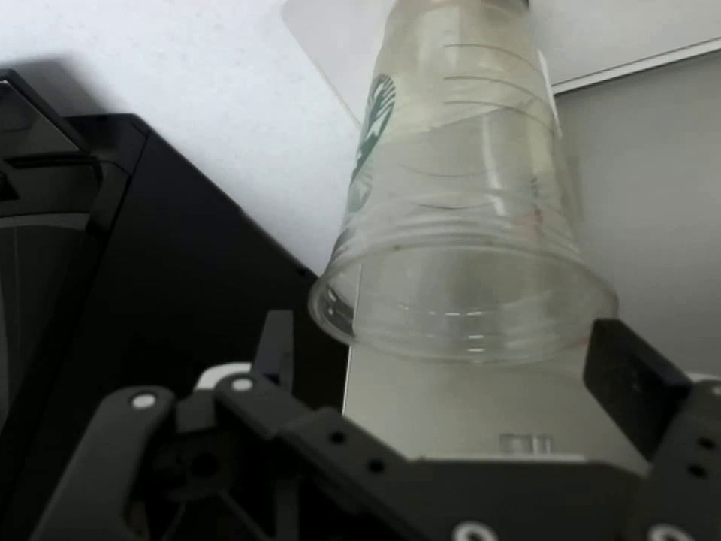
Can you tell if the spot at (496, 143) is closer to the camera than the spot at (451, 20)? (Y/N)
Y
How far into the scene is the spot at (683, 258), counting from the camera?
around 0.210 m
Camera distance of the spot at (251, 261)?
around 0.436 m
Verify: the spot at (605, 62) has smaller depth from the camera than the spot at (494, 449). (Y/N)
N
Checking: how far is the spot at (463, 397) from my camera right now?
around 0.226 m
